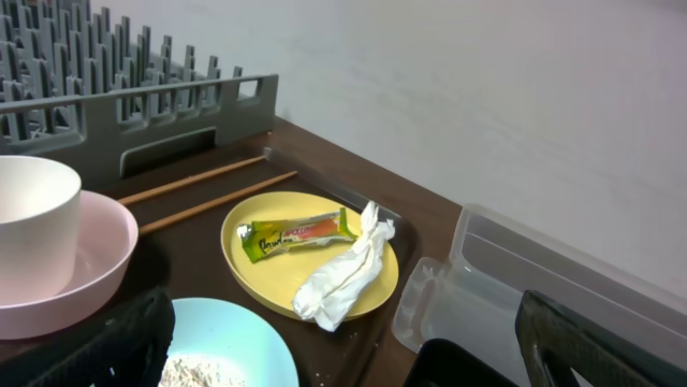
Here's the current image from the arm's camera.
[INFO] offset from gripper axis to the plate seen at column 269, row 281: 6.7cm left, then 14.0cm down
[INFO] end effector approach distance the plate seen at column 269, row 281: 19.0cm
